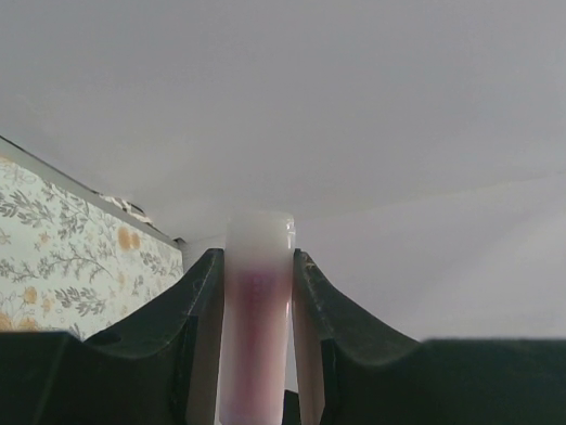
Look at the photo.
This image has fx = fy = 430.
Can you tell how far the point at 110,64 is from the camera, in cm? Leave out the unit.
38.8
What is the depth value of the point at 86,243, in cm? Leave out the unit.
54.9
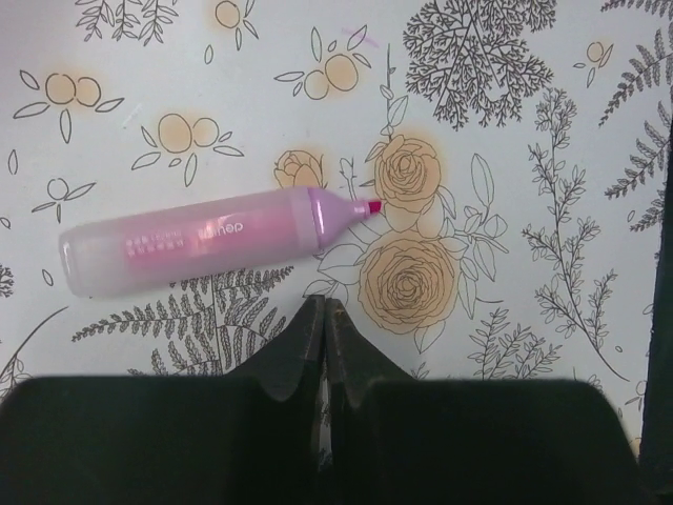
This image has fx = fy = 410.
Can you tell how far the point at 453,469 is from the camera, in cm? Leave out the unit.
3.0
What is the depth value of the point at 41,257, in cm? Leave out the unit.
13.4
